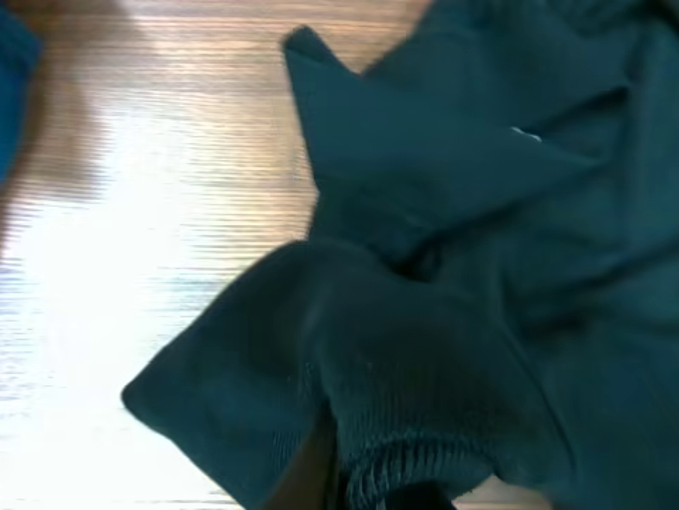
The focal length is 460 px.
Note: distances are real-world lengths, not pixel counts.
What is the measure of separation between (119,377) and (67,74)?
165 mm

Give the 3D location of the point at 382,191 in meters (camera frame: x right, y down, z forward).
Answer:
(0.024, -0.034, 0.250)

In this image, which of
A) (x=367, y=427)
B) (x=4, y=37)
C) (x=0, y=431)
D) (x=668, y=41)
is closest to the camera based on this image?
(x=367, y=427)

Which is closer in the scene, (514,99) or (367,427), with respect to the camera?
(367,427)

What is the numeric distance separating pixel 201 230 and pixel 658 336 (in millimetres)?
292

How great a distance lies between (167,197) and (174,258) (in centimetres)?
3.3

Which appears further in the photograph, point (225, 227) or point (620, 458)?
point (620, 458)

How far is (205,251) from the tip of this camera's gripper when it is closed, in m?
0.181

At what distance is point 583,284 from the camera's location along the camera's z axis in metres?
0.282

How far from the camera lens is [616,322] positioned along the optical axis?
0.284 metres

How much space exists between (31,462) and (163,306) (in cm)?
10.6

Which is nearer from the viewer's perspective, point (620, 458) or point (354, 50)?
point (354, 50)

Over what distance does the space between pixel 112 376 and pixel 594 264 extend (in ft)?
0.950

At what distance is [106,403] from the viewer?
25.1 cm

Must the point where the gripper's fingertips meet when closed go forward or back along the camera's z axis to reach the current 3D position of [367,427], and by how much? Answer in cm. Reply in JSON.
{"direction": "back", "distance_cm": 1.8}

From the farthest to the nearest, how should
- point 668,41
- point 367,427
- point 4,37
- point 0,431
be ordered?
point 668,41 > point 0,431 > point 4,37 > point 367,427

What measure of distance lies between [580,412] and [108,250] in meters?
0.296

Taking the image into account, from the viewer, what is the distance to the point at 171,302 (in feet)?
0.833

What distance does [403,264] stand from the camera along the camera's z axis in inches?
10.34

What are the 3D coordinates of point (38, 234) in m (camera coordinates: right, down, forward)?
(-0.159, -0.011, 0.250)

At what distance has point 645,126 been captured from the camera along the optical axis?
276 mm

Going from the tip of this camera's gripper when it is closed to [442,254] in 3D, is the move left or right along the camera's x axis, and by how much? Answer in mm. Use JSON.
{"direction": "right", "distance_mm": 57}

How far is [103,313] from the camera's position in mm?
252

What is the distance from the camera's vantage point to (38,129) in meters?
0.250

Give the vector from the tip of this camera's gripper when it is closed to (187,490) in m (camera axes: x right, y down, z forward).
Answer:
(-0.087, 0.095, 0.158)

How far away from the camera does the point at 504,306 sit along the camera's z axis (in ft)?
0.880

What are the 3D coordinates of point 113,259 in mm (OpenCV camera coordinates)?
(-121, 3, 252)
